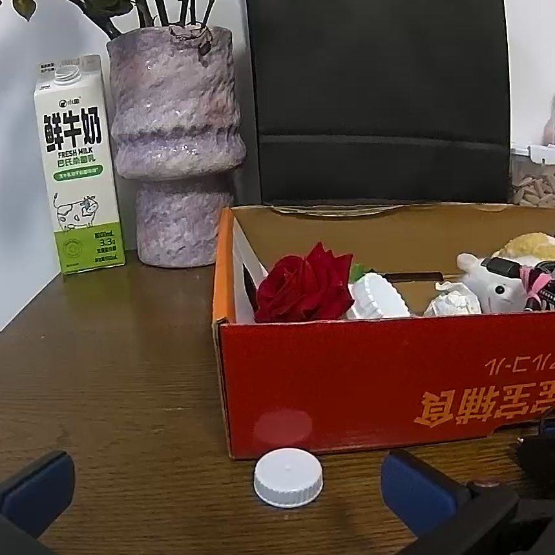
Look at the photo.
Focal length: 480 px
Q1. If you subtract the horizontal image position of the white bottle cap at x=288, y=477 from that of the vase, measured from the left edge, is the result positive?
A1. no

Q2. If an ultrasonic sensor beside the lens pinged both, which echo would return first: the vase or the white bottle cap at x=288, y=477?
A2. the white bottle cap

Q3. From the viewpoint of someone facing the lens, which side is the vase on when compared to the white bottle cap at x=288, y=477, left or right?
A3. right

